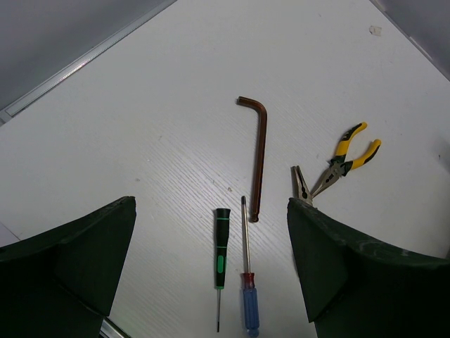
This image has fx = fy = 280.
**Question:** Suppose a calibration error shifted a marker from the green screwdriver at (222, 214) to the pliers at (339, 168). In which direction is the shift, right or left?
**Answer:** right

**Question:** Keeping the brown L-shaped hex key at (242, 101) visible while masking the pliers at (339, 168), from which side of the image should a card slide in: right or left?
**Answer:** right

**Question:** Measuring distance in pixels from the image's bottom edge, which of the brown L-shaped hex key at (242, 101) or the green screwdriver at (222, 214) is closer?
**Answer:** the green screwdriver

**Question:** If the robot collected items in top-down order as shown in the photo, which of the green screwdriver at (222, 214) or the brown L-shaped hex key at (242, 101) would be collected later?
**Answer:** the green screwdriver

